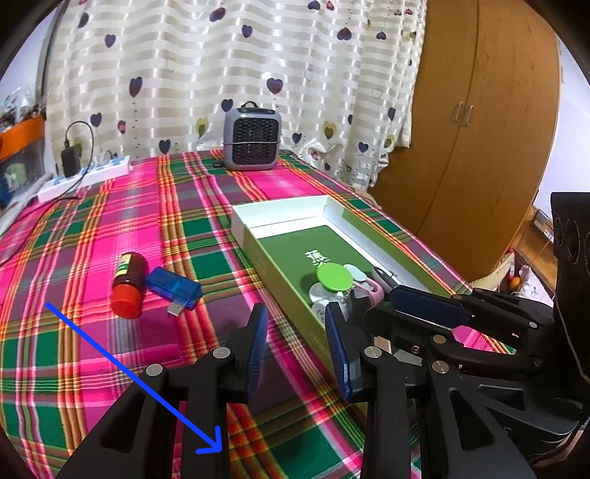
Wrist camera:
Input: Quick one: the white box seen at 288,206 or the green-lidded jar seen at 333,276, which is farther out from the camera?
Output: The white box.
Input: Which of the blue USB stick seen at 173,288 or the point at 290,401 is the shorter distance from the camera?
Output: The point at 290,401.
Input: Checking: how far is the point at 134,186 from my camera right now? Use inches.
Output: 13.1 inches.
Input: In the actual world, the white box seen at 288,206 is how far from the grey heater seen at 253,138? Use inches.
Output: 8.3 inches.
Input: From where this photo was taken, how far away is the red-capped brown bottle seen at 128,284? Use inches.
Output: 5.9 inches.
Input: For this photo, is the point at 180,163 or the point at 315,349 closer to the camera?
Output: The point at 315,349.
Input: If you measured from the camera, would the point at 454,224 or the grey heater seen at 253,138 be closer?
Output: The grey heater seen at 253,138.
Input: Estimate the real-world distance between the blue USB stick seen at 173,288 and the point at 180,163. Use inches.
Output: 15.2 inches.
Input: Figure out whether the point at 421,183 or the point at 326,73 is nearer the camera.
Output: The point at 326,73.
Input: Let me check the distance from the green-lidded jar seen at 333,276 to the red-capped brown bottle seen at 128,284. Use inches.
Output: 6.9 inches.
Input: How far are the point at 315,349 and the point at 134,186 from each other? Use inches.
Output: 16.0 inches.
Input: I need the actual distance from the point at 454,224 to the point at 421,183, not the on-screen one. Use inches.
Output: 9.5 inches.
